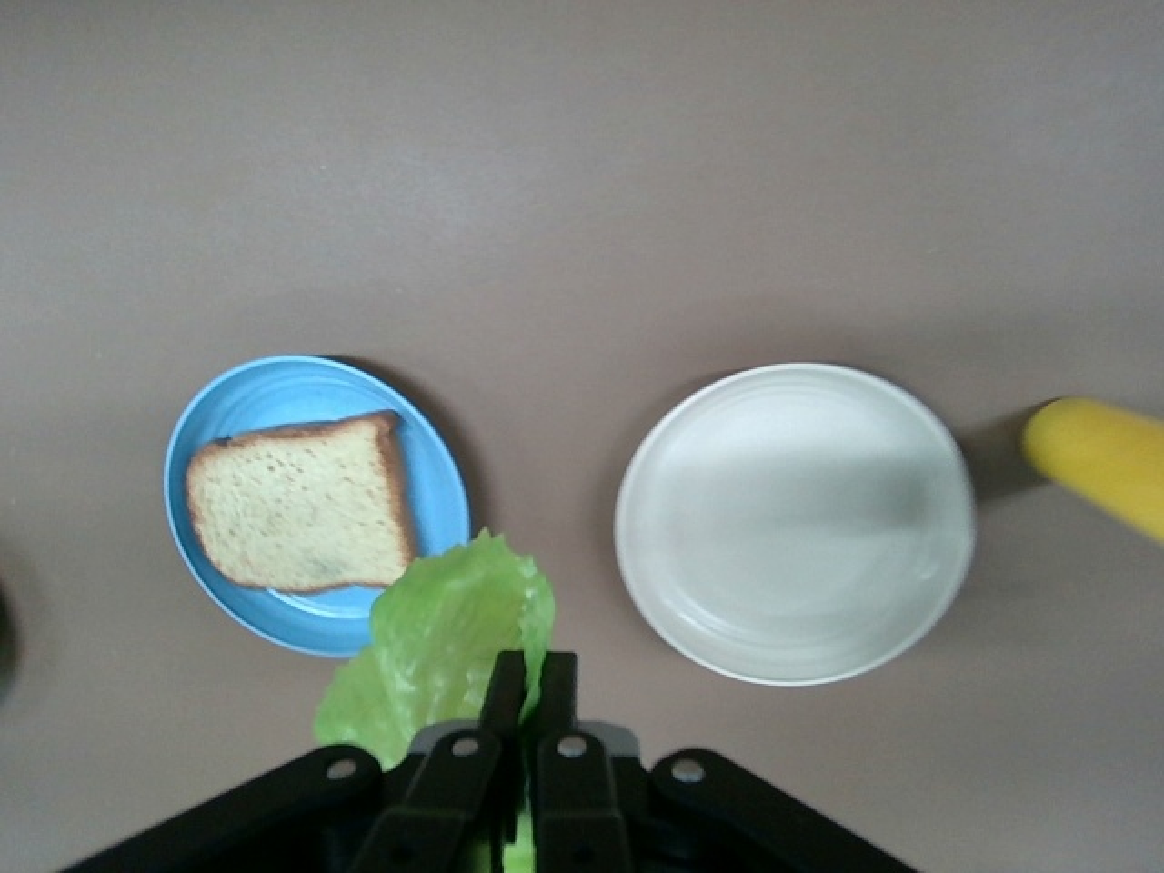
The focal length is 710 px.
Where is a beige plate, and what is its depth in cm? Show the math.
Position in the image: (793, 522)
Edge pixels: (613, 525), (975, 525)
Size in pixels = 975 - 613 = 362 px
Physical size: about 20.2 cm
Depth = focal length * physical size / size in pixels = 710 * 20.2 / 362 = 39.6 cm
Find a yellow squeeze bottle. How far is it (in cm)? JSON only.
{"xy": [1103, 464], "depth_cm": 32.8}
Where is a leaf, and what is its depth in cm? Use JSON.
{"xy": [439, 646], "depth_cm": 15.0}
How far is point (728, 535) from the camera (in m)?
0.428
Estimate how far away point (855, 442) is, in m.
0.404
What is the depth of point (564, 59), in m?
0.376
